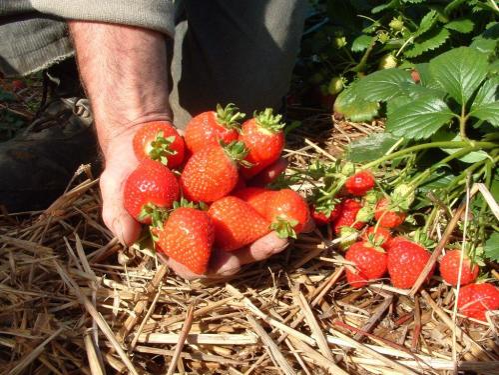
[request] How wide should I open the fingers to get around the red strawberry at column 261, row 141 in centimetres? Roughly is fine. Digits only.
[reply] 4
[request] How long is the red strawberry at column 261, row 141, measured along its longest visible side in centimetres? Roughly is fine. Digits only.
[reply] 6
